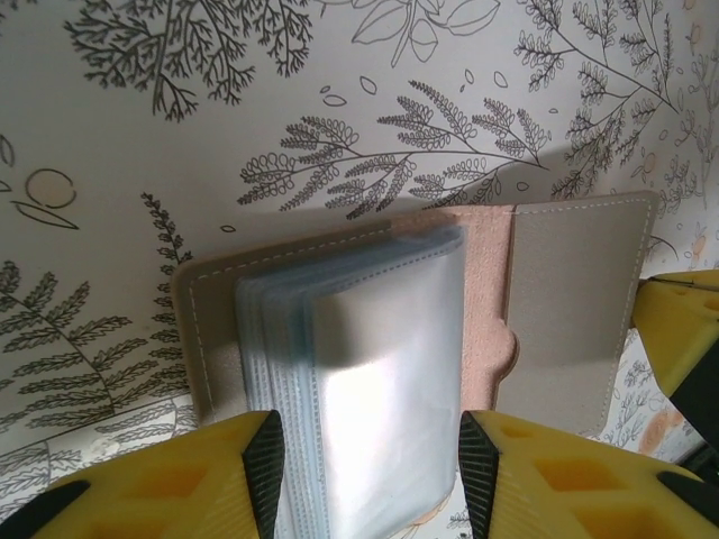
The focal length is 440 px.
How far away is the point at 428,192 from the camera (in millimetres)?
128

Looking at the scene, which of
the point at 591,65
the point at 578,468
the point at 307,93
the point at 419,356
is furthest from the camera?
the point at 591,65

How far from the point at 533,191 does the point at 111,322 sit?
0.135 m

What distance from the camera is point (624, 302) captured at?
0.538 feet

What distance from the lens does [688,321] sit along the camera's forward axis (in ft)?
0.481

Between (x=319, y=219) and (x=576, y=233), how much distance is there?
0.091 m

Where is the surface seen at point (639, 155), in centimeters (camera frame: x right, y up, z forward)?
(12.0, 5.0, 18.8)

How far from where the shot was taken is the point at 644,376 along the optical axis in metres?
0.262

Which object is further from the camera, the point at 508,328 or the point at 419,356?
the point at 508,328

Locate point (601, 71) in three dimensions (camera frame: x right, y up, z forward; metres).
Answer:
(0.086, 0.072, 0.157)

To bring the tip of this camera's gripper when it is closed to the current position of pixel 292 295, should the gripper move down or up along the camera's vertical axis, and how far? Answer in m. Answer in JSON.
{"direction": "up", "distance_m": 0.029}

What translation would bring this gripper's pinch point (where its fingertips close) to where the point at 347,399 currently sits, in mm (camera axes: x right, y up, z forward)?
(-6, 2, 16)

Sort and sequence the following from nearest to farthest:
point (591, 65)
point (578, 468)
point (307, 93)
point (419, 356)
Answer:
1. point (578, 468)
2. point (307, 93)
3. point (419, 356)
4. point (591, 65)

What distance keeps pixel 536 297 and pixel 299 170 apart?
9.4 cm

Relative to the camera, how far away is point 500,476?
0.219 feet

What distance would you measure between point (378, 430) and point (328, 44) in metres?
0.098

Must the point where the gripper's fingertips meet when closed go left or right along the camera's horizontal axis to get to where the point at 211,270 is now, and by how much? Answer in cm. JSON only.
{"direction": "left", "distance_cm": 3.6}

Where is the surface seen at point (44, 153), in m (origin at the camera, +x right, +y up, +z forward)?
(-0.057, 0.021, 0.077)

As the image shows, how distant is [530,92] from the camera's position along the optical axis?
14.0 centimetres

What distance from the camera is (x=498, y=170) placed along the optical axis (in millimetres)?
142

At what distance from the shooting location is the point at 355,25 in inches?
4.00

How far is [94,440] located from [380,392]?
6.7cm

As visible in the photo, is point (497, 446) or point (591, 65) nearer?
point (497, 446)

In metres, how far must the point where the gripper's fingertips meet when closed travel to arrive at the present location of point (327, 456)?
0.025

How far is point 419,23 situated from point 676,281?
0.446ft

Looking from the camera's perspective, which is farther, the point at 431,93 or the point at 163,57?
the point at 431,93

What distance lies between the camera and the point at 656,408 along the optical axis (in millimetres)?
291
